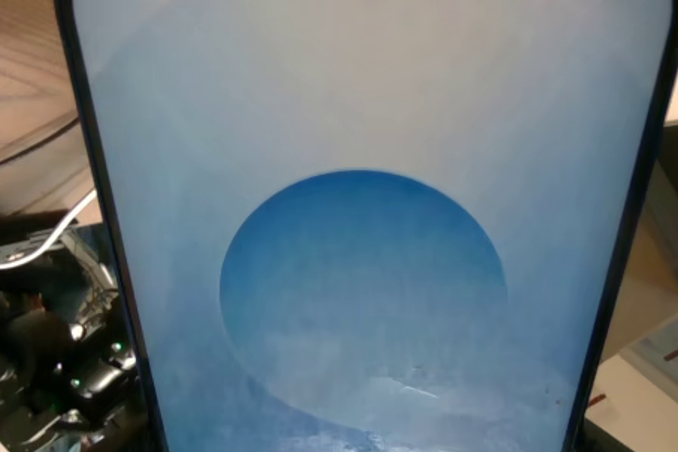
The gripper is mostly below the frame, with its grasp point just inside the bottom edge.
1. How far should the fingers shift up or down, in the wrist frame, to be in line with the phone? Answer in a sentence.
The up/down move of the end effector in its own frame that lines it up with the phone is 6 cm up.
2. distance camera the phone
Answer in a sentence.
The phone lies at roughly 7 cm from the camera.
